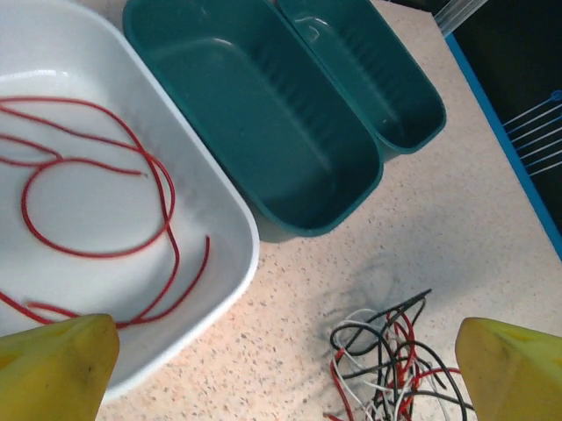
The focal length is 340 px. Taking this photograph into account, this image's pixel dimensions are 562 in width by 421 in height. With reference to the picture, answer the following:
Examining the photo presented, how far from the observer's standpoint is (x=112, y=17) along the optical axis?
1.063 feet

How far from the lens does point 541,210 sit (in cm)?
62.0

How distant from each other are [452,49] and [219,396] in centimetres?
77.3

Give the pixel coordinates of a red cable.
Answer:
(88,254)

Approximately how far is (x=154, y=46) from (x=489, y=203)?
510mm

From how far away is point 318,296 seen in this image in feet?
1.050

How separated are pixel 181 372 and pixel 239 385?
4.6cm

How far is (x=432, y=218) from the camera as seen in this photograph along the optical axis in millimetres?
446

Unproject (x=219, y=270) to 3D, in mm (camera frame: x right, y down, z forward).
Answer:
(-46, 46, 260)

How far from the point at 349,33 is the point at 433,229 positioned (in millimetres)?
288

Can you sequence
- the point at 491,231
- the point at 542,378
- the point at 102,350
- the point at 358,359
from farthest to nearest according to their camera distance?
the point at 491,231
the point at 358,359
the point at 102,350
the point at 542,378

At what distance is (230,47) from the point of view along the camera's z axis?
0.373 metres

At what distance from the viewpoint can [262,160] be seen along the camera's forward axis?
343 millimetres

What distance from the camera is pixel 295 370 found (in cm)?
28.4

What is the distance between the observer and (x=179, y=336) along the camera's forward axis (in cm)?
19.5

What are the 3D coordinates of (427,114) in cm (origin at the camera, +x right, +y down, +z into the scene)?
(19.1, -12.5, 44.3)

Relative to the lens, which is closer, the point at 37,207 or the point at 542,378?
the point at 542,378

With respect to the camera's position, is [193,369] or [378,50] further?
[378,50]
